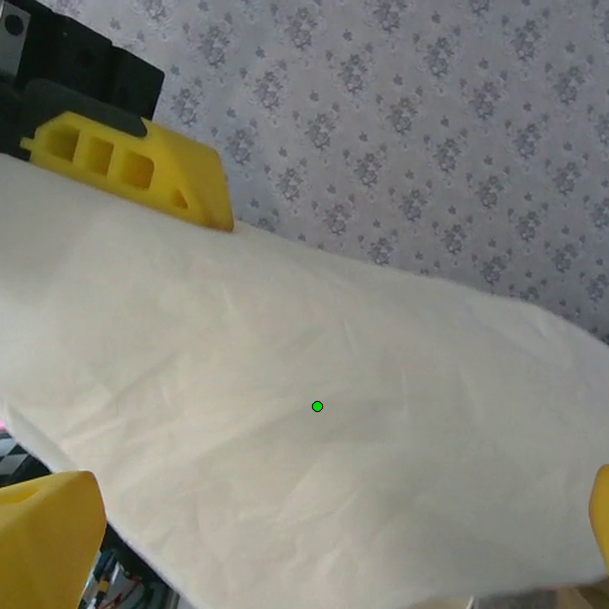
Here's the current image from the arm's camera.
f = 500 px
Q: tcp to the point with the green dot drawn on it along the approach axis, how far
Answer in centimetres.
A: Estimated 4.4 cm.
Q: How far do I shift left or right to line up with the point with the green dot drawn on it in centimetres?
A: 0.8 cm left, approximately.
